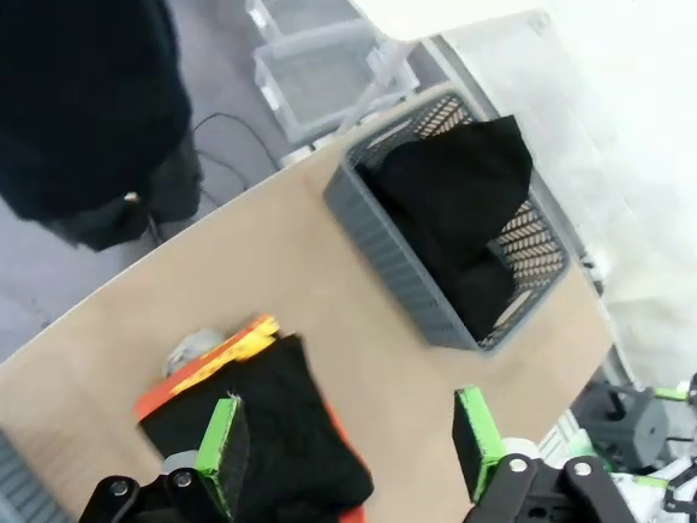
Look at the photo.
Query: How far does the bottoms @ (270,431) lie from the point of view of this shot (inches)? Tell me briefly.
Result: The bottoms @ (270,431) appears at a camera distance of 16.7 inches.
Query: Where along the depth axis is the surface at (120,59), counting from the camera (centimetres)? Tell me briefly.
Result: The z-distance from the camera to the surface at (120,59) is 39.2 centimetres.
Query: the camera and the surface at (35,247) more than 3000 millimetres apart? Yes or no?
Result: No
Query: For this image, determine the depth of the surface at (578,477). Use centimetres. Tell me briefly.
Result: Relative to the camera, the surface at (578,477) sits at a depth of 8.6 centimetres.
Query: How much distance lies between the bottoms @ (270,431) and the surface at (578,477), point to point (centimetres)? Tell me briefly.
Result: The surface at (578,477) lies at a distance from the bottoms @ (270,431) of about 38.6 centimetres.
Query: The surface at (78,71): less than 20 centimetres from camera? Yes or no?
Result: No
